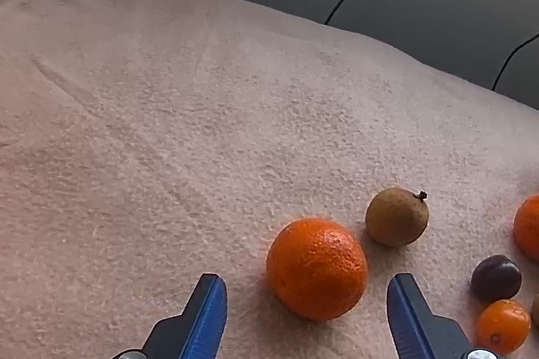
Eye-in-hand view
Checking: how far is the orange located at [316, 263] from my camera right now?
131 millimetres
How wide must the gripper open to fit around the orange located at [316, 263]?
37 millimetres
